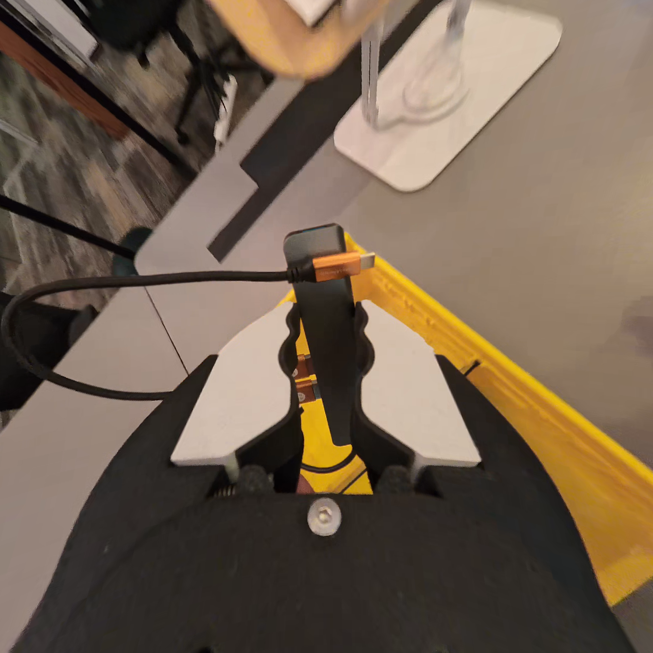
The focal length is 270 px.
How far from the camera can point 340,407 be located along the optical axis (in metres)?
0.150

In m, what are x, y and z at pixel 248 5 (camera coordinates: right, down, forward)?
(-0.052, -0.216, 0.184)

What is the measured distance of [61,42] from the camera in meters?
2.470

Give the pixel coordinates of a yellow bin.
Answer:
(512, 399)

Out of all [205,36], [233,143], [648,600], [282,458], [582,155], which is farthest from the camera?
[205,36]

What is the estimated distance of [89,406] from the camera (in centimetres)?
50.0

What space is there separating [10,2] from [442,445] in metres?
4.271

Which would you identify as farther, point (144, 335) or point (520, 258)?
point (144, 335)

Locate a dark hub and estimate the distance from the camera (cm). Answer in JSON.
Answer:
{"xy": [323, 318], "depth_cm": 13.3}

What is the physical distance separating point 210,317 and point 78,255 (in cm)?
231.5

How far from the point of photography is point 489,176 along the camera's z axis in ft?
0.971

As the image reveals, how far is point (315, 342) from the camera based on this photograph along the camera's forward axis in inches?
5.43

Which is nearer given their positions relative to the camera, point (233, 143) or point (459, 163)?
point (459, 163)

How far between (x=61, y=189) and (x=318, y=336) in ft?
10.984

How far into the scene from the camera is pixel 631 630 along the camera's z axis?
0.196 meters

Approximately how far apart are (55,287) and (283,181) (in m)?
0.362

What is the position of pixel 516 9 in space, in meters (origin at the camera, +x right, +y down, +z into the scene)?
(0.221, -0.369, 0.319)

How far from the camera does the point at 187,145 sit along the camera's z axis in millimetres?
1719

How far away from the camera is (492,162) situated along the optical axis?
0.297 metres
